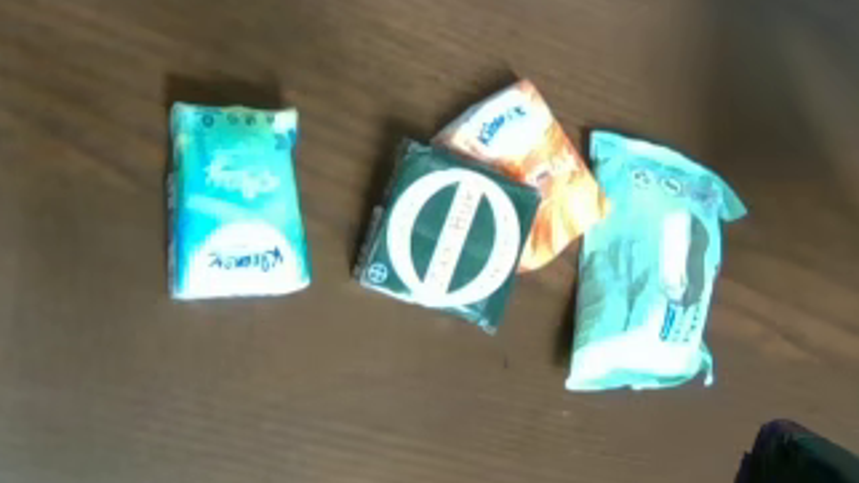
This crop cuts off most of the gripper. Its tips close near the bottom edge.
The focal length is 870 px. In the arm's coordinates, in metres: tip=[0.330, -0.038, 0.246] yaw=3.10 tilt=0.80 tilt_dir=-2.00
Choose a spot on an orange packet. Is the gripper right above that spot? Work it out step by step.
Orange packet: at (505, 134)
Going straight down, the gripper lands at: (60, 423)
Offset right in the picture ≈ 0.179 m
Offset up in the picture ≈ 0.126 m
Picture right, in the arm's axes = (cos(yaw), sin(yaw)) = (cos(3.10), sin(3.10)) = (-0.999, 0.042)
Picture up, in the arm's axes = (-sin(yaw), cos(yaw)) = (-0.042, -0.999)
Move = offset right × picture right + offset up × picture up = 0.179 × (-0.999, 0.042) + 0.126 × (-0.042, -0.999) = (-0.184, -0.118) m
New position = tip + move = (0.330, -0.038) + (-0.184, -0.118) = (0.146, -0.156) m
Distance to move = √((-0.184)² + (-0.118)²) = 0.219 m
Lined up (within 0.02 m)? 0.219 ≥ 0.02, so no
